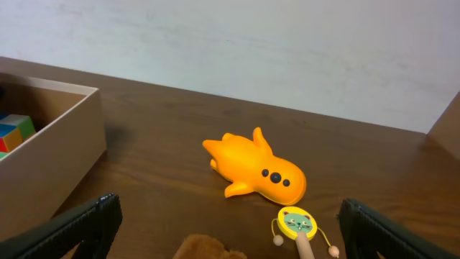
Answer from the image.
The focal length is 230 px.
**If columns are counted from the image's right edge, is the multicolour cube near [16, 125]'s column number minus the orange toy near [259, 172]'s negative or positive?
(A) negative (B) positive**
B

**In the picture, if the orange toy near [259, 172] slid a little to the left, would the sideways gap between the orange toy near [259, 172] and the multicolour cube near [16, 125] widen?
(A) yes (B) no**
B

**Looking from the bottom of the picture upward, is the orange toy near [259, 172] seen earlier than the multicolour cube near [16, 125]?
(A) no (B) yes**
B

